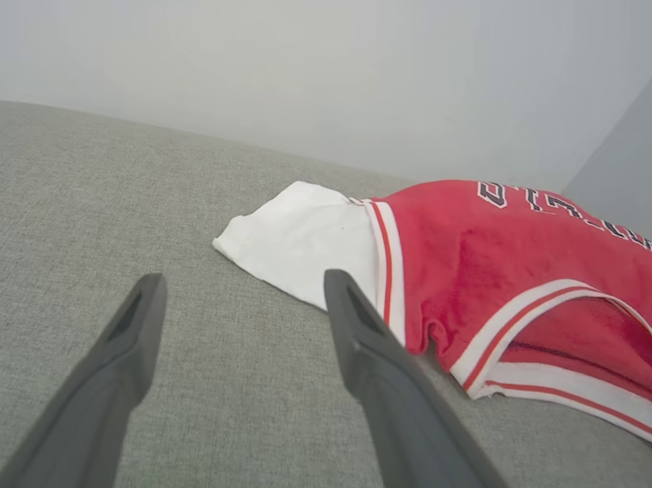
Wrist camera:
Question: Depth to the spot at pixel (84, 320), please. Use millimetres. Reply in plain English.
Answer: Seen from the camera, the spot at pixel (84, 320) lies at a depth of 199 millimetres.

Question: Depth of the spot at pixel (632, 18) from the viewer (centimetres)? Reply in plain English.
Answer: The camera sees the spot at pixel (632, 18) at a depth of 57.9 centimetres.

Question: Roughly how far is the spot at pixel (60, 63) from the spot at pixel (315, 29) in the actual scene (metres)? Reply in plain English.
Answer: The straight-line distance between the spot at pixel (60, 63) and the spot at pixel (315, 29) is 0.342 metres.

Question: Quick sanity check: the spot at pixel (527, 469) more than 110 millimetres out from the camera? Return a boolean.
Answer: True

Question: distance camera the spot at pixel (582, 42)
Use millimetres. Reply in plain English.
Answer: From the viewpoint of this photo, the spot at pixel (582, 42) is 589 millimetres away.

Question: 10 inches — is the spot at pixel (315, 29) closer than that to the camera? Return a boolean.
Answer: False

